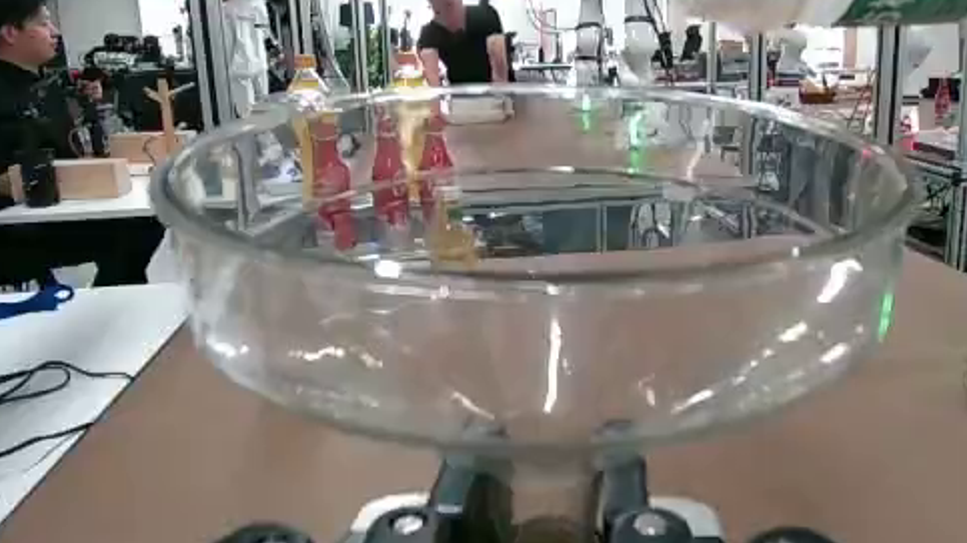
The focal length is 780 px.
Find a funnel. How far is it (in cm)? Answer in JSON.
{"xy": [535, 279], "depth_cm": 9.9}
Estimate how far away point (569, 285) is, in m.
0.098
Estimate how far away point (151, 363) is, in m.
0.963
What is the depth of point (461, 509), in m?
0.118
